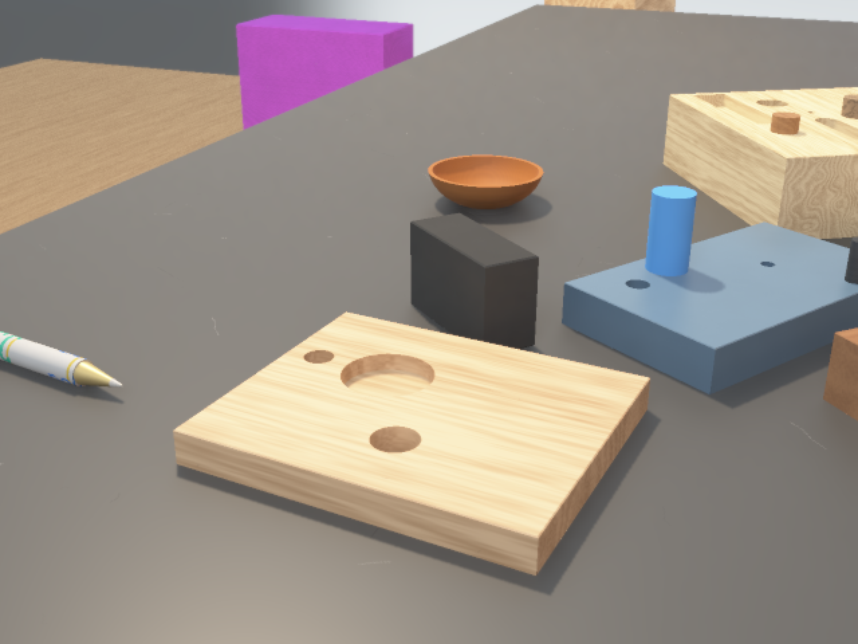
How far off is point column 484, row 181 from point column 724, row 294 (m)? Approx. 0.273 m.
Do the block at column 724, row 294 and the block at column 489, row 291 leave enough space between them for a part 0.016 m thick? Yes.
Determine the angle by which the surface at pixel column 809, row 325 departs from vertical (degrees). Approx. 0°.
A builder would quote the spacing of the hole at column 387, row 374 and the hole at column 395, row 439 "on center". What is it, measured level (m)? Approx. 0.056 m.
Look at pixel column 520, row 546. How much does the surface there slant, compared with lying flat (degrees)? Approx. 90°.
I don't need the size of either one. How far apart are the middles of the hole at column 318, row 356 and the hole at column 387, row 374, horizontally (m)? Approx. 0.036 m.
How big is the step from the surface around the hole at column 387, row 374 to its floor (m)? Approx. 0.008 m.
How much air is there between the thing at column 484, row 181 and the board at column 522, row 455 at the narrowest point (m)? Approx. 0.204 m.
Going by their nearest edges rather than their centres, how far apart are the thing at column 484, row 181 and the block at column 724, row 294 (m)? Approx. 0.145 m.
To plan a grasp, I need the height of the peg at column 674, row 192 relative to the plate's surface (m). Approx. 0.042 m.
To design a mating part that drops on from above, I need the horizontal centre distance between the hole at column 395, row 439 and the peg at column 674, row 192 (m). Approx. 0.217 m.
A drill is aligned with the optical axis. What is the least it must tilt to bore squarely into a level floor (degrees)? Approx. 66°.
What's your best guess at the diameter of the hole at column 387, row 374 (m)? Approx. 0.042 m.
